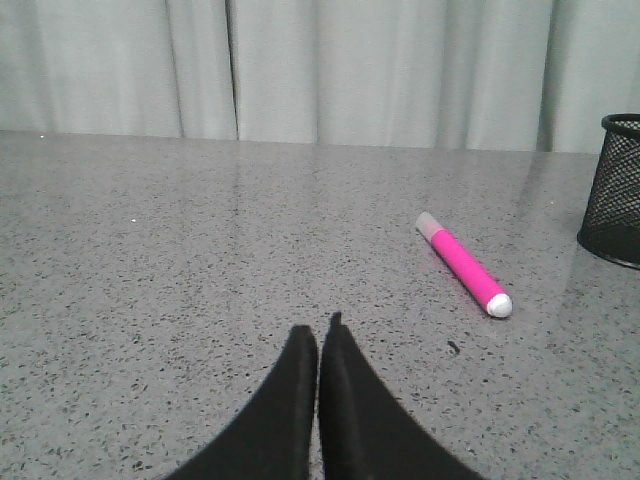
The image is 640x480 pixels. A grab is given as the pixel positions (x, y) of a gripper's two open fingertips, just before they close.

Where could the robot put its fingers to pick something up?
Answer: [[406, 254], [487, 254]]

